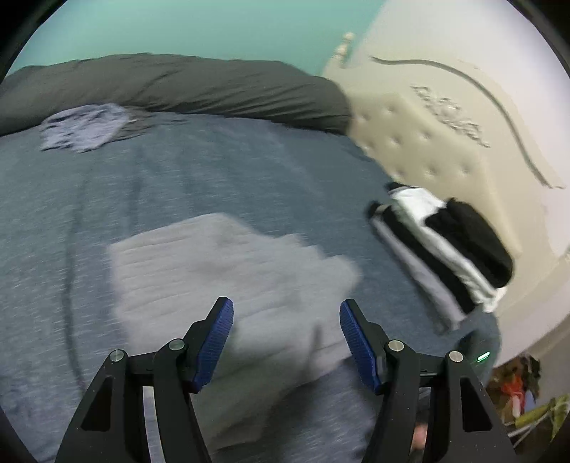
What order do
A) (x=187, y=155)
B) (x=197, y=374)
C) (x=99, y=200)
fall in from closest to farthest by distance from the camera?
(x=197, y=374) < (x=99, y=200) < (x=187, y=155)

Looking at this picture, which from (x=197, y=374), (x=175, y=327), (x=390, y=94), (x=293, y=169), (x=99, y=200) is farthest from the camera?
(x=390, y=94)

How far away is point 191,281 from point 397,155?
0.86m

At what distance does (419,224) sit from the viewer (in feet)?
1.39

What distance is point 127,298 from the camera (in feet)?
0.65

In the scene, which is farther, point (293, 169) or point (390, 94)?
point (390, 94)

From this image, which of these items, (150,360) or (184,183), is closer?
(150,360)

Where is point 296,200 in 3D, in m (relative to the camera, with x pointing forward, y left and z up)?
(0.490, -0.023, 0.094)

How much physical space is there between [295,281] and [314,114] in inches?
29.57

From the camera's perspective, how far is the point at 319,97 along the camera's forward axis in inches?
29.87

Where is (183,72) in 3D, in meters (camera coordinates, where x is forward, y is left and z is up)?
(0.520, 0.350, 0.578)

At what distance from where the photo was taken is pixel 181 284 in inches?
9.56

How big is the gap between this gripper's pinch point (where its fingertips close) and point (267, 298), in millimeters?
156

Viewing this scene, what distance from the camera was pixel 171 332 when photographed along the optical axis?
0.20 metres

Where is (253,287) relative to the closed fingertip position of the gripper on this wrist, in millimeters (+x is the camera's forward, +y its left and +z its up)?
(153, 43, -25)

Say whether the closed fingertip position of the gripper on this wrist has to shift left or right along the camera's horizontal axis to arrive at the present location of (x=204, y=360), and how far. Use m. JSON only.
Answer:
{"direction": "left", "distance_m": 0.031}

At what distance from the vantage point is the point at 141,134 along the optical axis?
438 millimetres

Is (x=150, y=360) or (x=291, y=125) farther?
(x=291, y=125)

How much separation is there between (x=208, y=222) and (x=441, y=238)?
17.57 inches

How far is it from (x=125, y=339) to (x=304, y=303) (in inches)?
9.24

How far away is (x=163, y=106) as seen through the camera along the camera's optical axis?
0.52 m

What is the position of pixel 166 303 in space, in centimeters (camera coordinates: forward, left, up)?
(22.1, 13.8, -7.1)

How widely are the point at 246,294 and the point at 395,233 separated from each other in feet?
1.27

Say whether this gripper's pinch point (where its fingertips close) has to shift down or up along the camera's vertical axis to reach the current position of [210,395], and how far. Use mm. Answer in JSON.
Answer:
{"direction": "down", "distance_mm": 131}

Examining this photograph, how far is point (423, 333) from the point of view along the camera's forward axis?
360 mm

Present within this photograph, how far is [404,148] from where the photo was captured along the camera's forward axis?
72.8 cm

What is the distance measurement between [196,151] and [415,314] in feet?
2.05
